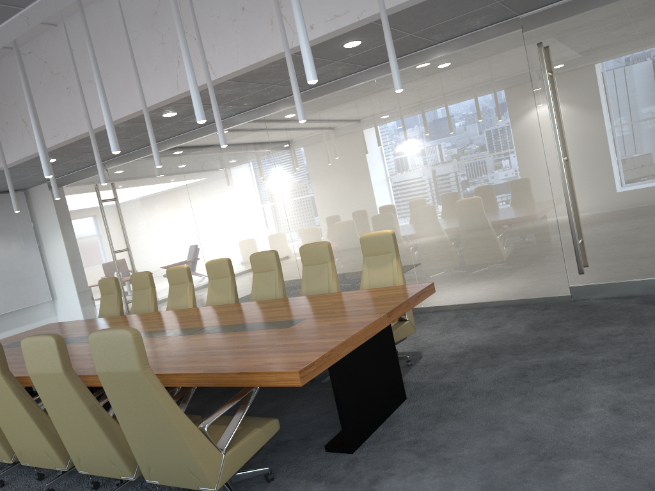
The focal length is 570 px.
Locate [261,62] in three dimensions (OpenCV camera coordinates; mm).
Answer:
(-722, -2010, 6243)

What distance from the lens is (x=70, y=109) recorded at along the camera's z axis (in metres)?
7.97

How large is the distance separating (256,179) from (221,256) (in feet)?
5.31

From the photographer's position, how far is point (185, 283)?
7.98 m

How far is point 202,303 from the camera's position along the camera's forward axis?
1040 cm

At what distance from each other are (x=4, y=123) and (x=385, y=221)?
20.1ft

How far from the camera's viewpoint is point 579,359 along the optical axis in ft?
16.7

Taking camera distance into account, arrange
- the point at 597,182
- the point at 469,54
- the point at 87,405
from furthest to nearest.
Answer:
the point at 469,54, the point at 597,182, the point at 87,405

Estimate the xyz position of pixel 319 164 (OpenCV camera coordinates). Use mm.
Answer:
(-120, -1219, 8546)

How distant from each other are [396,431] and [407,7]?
384cm

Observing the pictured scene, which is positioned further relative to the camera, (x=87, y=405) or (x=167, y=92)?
(x=167, y=92)

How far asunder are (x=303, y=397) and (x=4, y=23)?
4.02 meters

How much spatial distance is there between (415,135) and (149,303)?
14.8 feet

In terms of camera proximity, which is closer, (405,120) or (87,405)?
(87,405)

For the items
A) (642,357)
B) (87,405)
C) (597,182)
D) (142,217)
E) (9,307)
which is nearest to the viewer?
(87,405)

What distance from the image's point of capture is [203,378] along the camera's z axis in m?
3.95

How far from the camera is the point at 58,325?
8.40 meters

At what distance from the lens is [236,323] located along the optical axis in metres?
5.50

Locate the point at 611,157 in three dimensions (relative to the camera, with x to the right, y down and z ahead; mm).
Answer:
(3264, -1012, 6527)

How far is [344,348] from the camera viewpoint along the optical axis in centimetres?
395

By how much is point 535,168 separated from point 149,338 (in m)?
4.88

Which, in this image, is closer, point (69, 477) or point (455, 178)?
point (69, 477)

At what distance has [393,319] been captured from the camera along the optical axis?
182 inches
